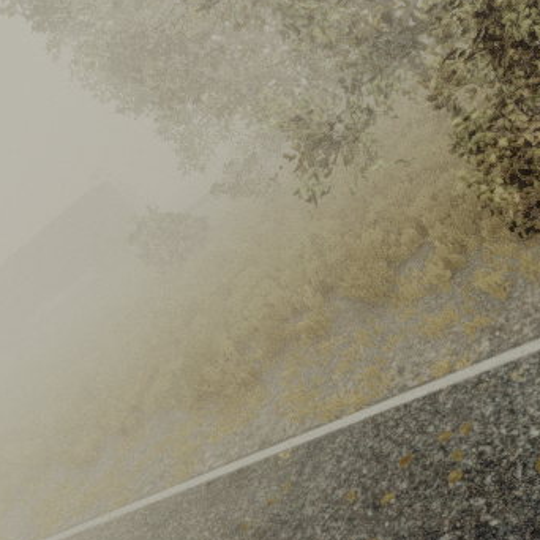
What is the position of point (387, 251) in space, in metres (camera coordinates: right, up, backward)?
(2.07, 0.33, -8.60)

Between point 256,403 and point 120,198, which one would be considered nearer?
point 256,403

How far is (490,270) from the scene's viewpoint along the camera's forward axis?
649cm

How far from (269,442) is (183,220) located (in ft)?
49.6

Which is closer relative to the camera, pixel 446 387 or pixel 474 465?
pixel 474 465

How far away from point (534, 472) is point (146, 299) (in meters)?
17.9

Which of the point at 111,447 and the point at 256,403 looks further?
the point at 111,447

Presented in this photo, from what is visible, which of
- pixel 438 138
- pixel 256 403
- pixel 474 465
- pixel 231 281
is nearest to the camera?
pixel 474 465

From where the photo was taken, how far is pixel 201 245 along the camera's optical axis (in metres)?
22.8

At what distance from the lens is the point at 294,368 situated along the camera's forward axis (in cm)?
830

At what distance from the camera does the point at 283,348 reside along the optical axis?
9374mm

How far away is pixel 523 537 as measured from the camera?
3.57m

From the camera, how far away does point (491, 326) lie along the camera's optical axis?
5701mm

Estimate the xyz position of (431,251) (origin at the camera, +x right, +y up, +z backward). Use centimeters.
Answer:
(248, 29, -744)

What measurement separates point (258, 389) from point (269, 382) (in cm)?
20

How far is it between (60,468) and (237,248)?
754cm

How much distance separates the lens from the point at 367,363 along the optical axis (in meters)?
7.06

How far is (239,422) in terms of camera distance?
831 centimetres

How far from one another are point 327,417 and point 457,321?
2037 millimetres

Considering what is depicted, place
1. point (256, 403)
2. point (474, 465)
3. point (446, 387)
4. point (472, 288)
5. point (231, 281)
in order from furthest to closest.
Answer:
point (231, 281) → point (256, 403) → point (472, 288) → point (446, 387) → point (474, 465)

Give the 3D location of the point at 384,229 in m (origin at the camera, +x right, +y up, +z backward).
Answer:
(2.30, 0.82, -9.81)

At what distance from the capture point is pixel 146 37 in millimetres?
11405

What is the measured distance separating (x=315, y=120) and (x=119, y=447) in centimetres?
757
